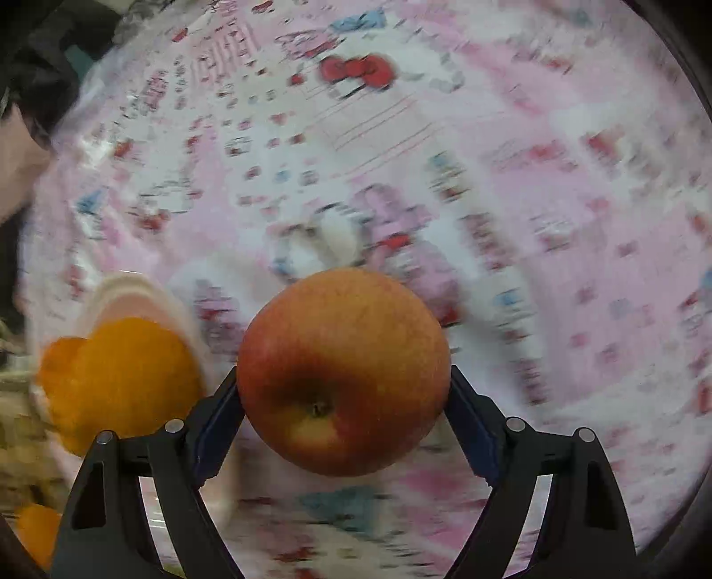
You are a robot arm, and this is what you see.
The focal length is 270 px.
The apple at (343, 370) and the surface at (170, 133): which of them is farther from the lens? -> The surface at (170, 133) lies farther out.
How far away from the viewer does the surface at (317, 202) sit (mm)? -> About 140mm from the camera.
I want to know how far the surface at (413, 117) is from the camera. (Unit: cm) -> It's 12.3cm away.
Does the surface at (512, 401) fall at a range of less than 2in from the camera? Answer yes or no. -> no
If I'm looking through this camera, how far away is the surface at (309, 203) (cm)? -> Roughly 14.1cm.
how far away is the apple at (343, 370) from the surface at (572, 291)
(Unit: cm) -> ~11.4cm
